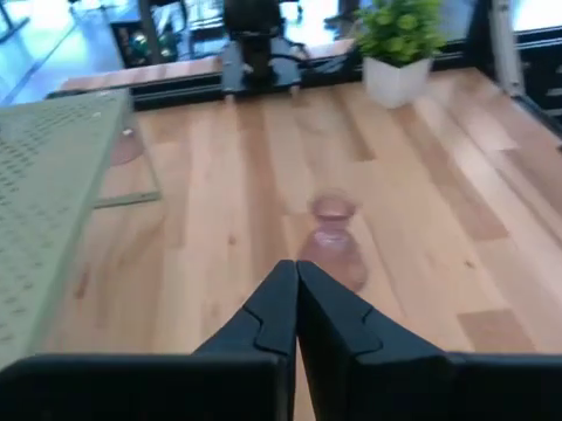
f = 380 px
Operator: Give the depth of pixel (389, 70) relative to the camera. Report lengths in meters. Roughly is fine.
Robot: Pixel (389, 70) sits about 0.55 m away.
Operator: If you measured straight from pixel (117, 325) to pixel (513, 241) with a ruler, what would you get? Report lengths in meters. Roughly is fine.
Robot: The distance is about 0.40 m.
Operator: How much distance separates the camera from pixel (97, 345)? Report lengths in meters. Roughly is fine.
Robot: I'd say 0.33 m.
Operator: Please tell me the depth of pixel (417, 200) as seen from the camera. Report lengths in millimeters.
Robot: 444 mm, roughly.
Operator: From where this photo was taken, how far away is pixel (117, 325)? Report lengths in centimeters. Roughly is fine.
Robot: That's 35 cm.
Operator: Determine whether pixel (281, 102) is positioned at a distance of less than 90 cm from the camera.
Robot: Yes.
